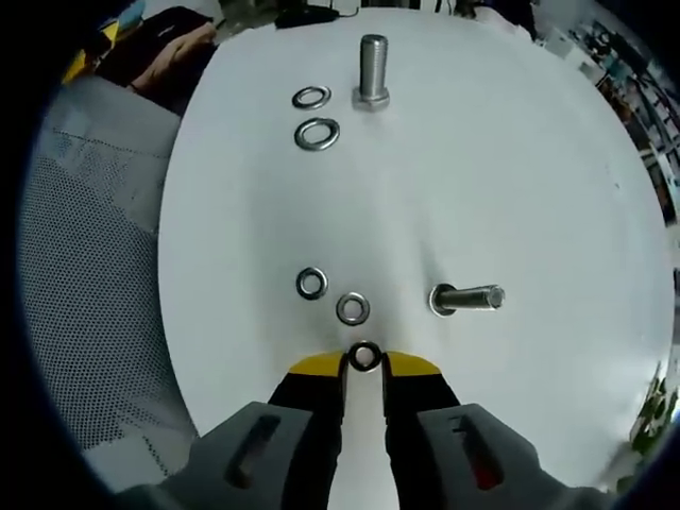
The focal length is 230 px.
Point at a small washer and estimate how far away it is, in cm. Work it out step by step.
Location: (353, 296)
Endpoints: (336, 309), (369, 309)
Span in the image = 369 − 336 = 33 px
Actual span ≈ 2.0 cm
Distance from the camera = focal length × actual span ÷ span in the image = 230 × 2.0 ÷ 33 = 13.9 cm
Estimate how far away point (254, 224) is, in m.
0.144
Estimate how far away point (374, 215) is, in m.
0.144
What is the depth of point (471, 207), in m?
0.144
